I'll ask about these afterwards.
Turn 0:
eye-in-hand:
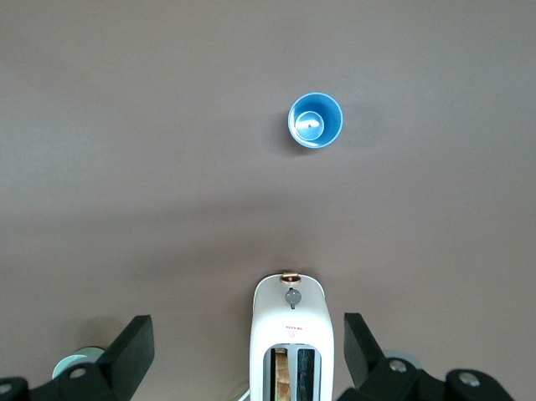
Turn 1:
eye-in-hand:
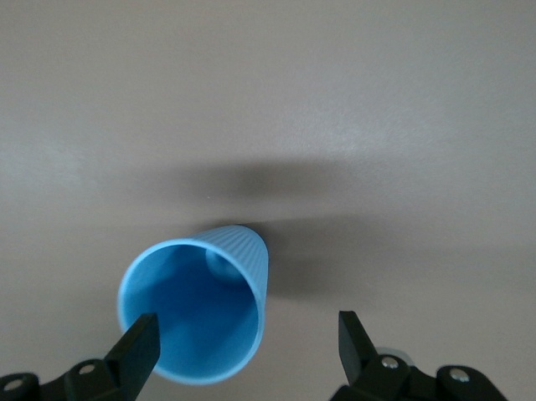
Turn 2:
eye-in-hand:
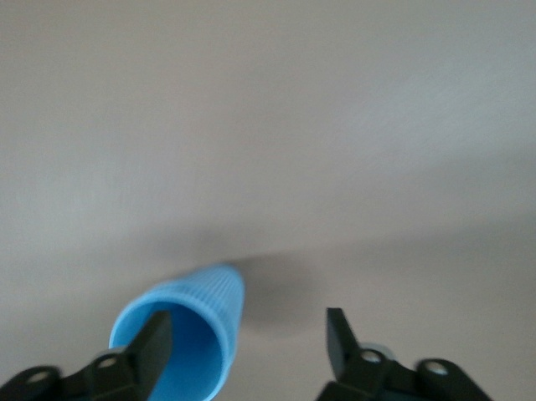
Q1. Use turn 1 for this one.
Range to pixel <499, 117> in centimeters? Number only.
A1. 23.9

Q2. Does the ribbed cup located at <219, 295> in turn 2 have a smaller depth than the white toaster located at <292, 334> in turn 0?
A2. yes

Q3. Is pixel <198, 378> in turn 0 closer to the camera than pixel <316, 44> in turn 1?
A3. no

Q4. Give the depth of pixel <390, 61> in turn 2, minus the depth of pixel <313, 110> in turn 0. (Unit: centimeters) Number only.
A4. -27.5

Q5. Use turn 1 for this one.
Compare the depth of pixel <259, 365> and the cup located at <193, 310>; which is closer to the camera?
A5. cup located at <193, 310>

